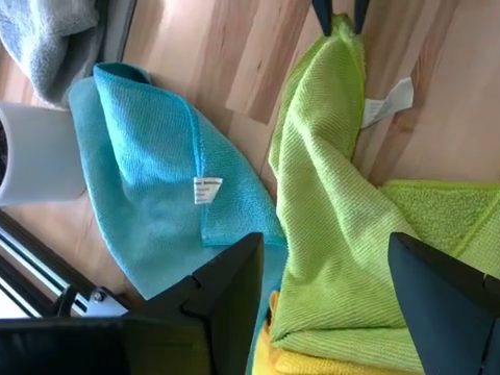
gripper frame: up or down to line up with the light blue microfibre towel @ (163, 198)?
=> Shift down.
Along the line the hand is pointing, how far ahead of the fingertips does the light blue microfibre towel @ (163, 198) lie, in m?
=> The light blue microfibre towel: 0.149 m.
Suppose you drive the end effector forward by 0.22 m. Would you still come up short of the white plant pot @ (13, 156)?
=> no
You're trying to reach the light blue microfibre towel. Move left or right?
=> For the light blue microfibre towel, it's left.
